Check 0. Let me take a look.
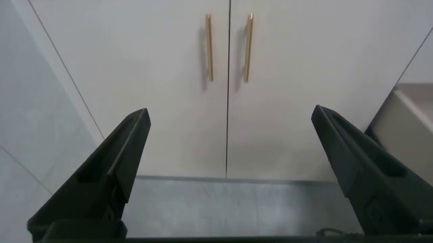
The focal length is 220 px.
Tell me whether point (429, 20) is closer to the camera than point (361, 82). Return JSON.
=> {"value": true}
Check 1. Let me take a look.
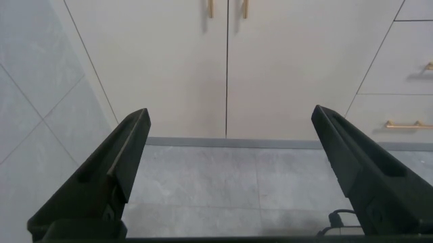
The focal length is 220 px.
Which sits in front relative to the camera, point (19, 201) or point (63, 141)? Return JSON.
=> {"value": "point (19, 201)"}
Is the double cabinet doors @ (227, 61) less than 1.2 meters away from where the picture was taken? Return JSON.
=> {"value": true}
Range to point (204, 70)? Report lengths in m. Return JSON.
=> {"value_m": 0.669}
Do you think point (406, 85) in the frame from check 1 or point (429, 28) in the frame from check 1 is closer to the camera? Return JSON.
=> {"value": "point (429, 28) in the frame from check 1"}
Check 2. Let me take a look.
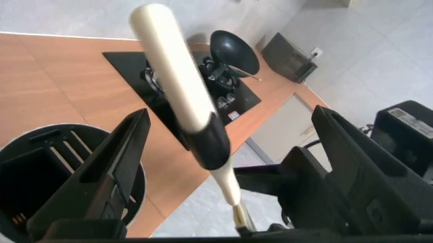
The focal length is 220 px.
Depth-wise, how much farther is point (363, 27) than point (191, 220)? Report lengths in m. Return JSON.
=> {"value_m": 0.234}
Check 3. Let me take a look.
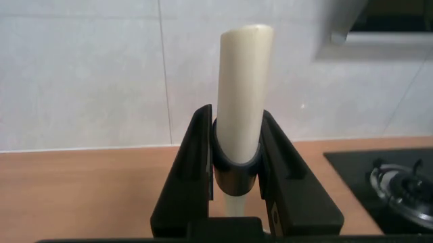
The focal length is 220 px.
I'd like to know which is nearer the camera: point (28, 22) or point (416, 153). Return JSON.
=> {"value": "point (28, 22)"}
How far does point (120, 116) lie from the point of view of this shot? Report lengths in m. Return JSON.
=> {"value_m": 0.643}
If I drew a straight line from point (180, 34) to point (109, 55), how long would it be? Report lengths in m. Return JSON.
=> {"value_m": 0.181}
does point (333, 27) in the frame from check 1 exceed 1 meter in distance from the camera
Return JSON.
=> {"value": false}
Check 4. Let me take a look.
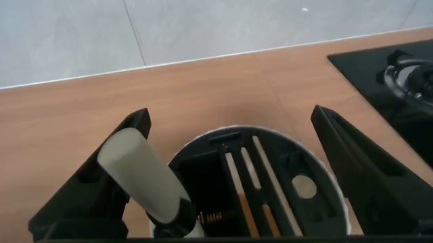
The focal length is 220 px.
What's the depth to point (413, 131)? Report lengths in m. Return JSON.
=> {"value_m": 0.423}
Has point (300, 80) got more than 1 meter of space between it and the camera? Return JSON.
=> {"value": false}
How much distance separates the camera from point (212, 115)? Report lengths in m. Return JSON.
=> {"value_m": 0.461}
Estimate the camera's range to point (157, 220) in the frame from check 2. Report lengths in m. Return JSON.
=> {"value_m": 0.443}
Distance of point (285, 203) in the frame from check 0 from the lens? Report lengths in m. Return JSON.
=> {"value_m": 0.942}
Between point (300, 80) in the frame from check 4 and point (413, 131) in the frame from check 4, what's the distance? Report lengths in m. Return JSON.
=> {"value_m": 0.240}
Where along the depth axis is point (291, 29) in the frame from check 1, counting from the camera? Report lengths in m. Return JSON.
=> {"value_m": 0.567}
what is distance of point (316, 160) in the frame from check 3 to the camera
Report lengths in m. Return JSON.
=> {"value_m": 0.682}
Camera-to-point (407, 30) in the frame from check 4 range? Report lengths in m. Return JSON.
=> {"value_m": 0.664}
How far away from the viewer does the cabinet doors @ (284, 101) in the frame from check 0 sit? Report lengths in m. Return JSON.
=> {"value_m": 0.584}
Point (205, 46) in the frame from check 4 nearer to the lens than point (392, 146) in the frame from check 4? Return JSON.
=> {"value": false}
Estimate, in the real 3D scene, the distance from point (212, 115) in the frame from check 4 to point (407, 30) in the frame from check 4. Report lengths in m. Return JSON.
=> {"value_m": 0.677}
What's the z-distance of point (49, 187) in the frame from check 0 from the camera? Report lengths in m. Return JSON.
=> {"value_m": 0.568}
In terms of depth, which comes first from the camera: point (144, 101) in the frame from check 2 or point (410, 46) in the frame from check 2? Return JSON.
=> {"value": "point (144, 101) in the frame from check 2"}
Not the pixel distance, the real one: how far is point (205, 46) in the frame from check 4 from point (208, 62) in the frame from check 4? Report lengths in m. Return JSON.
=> {"value_m": 0.044}
